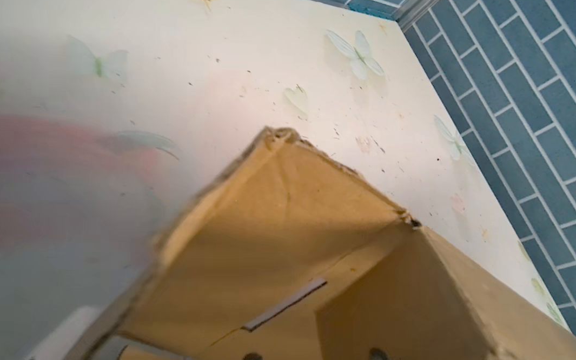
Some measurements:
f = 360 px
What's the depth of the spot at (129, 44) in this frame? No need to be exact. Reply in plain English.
From the viewpoint of this photo, the spot at (129, 44) is 297 mm away.
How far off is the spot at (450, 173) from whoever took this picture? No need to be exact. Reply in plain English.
The z-distance from the camera to the spot at (450, 173) is 559 mm.
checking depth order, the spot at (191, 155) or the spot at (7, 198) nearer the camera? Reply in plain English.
Looking at the spot at (191, 155) and the spot at (7, 198), what sits nearer the lens is the spot at (7, 198).
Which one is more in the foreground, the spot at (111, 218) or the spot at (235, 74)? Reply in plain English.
Between the spot at (111, 218) and the spot at (235, 74), the one that comes first in depth is the spot at (111, 218).
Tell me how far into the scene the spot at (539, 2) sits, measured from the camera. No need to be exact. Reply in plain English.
In this image, the depth of the spot at (539, 2) is roughly 585 mm.
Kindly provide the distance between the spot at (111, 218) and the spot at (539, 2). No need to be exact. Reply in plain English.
The estimated distance from the spot at (539, 2) to the spot at (111, 218) is 717 mm.
